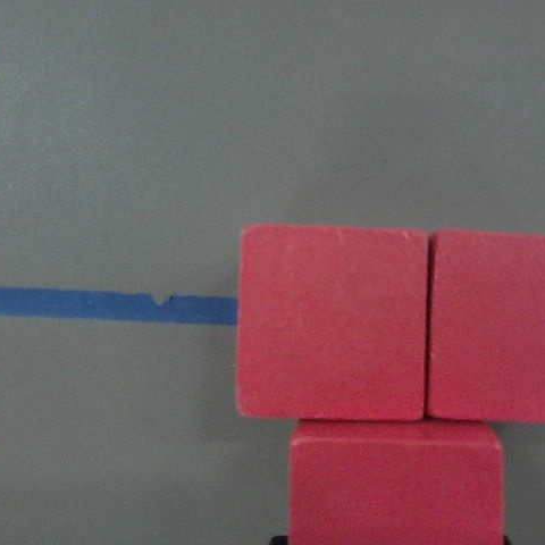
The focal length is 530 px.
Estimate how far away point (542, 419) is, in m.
0.140
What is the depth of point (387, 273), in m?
0.141
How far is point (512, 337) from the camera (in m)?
0.141
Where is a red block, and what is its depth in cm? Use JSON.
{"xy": [523, 326], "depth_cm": 14.1}
